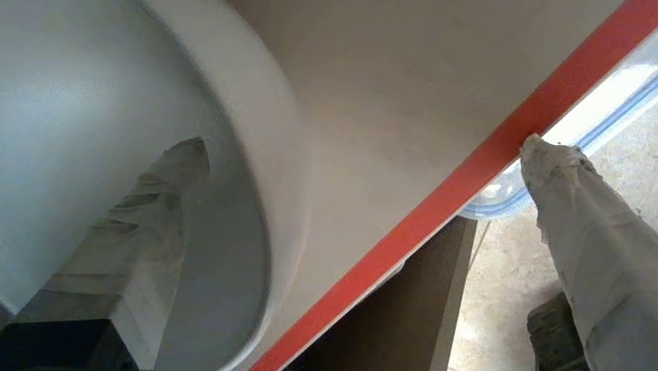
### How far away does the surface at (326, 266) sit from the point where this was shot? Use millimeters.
171 millimeters

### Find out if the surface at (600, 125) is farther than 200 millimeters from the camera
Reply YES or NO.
YES

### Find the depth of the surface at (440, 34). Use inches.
4.8 inches

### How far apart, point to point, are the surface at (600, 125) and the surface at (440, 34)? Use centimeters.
22.5 centimeters

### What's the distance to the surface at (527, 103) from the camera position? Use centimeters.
11.9 centimeters

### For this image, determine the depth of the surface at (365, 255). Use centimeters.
16.1 centimeters

